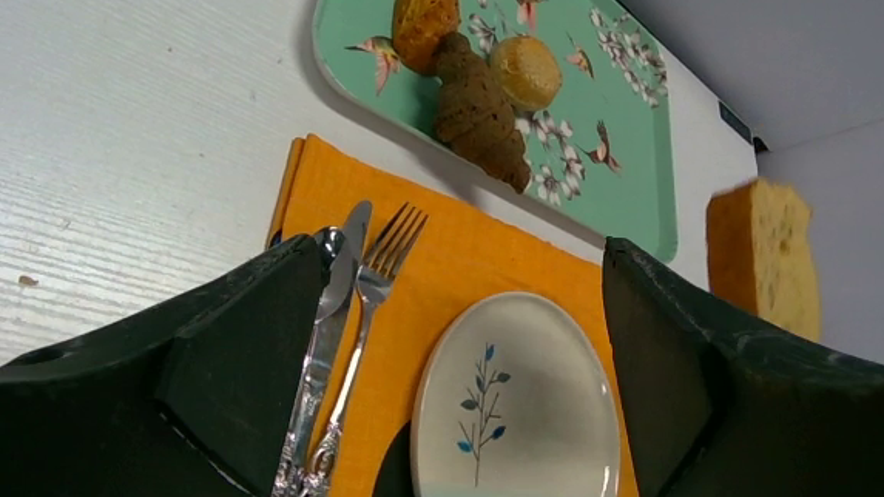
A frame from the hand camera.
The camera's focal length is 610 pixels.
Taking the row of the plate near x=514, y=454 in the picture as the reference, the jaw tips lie above it.
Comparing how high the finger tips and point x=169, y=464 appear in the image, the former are higher.
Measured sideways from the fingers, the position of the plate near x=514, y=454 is 1.1 inches right.
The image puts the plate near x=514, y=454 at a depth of 16.3 inches.
